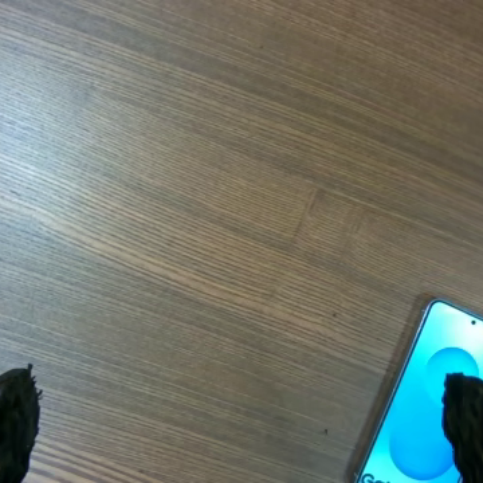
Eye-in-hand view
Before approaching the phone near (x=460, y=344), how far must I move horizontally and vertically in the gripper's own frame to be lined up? 0.149 m to the right, 0.126 m down
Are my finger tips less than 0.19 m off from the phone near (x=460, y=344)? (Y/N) N
